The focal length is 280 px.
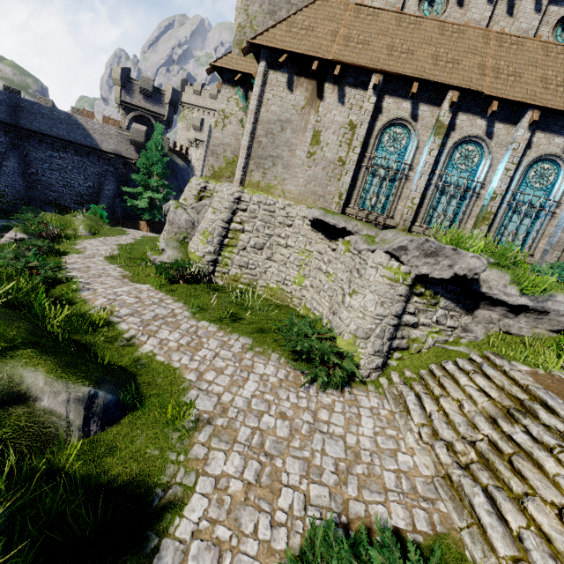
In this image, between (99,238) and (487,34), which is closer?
(487,34)

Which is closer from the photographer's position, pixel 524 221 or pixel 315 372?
pixel 315 372

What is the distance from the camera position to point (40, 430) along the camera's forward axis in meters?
4.16

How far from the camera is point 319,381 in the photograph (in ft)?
23.8

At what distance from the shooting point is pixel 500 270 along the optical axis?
8.33 m

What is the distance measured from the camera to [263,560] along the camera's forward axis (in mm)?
3715

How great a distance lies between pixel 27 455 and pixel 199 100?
58.0m

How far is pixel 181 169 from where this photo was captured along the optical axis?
120 ft

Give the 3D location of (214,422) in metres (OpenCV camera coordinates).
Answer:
(-1.31, 2.74, 5.50)

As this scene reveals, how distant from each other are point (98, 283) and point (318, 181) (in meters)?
9.86

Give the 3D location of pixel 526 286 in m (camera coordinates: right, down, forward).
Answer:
(6.99, 0.14, 8.06)

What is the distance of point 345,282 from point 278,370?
428cm

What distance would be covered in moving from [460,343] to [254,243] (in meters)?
8.89

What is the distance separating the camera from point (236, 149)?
16.0 meters

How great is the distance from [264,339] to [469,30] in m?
15.3

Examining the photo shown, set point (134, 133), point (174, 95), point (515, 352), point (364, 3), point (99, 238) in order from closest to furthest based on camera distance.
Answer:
point (515, 352), point (364, 3), point (99, 238), point (134, 133), point (174, 95)

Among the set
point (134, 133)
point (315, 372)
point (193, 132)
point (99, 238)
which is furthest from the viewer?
point (193, 132)

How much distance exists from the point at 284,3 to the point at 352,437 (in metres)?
19.1

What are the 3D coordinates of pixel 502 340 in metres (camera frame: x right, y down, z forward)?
(6.62, 1.76, 8.45)

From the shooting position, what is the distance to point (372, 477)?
513 cm

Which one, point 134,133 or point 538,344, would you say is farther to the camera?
point 134,133

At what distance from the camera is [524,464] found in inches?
193

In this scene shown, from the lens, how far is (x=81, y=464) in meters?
4.19
